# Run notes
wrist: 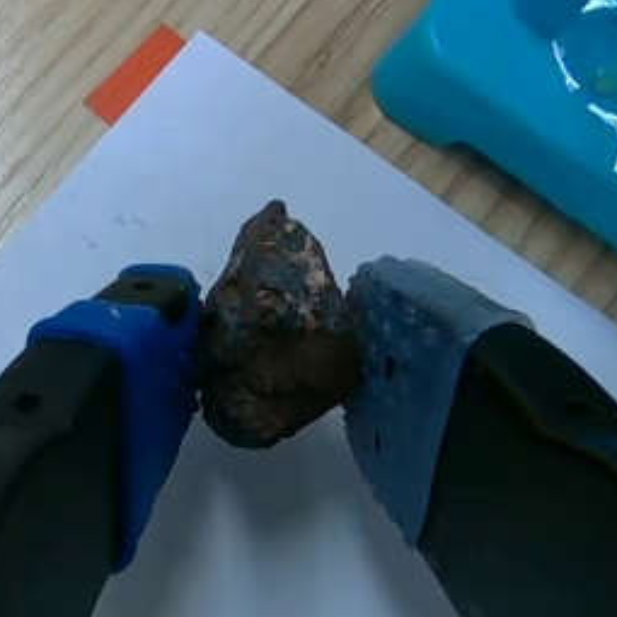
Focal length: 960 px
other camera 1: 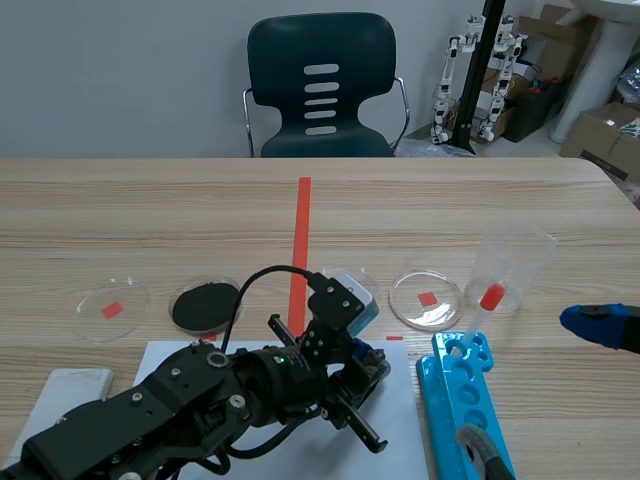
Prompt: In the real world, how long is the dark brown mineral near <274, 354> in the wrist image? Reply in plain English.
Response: My estimate is 3.1 cm.

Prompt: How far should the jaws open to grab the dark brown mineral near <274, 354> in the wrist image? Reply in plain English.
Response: 2.0 cm, roughly.

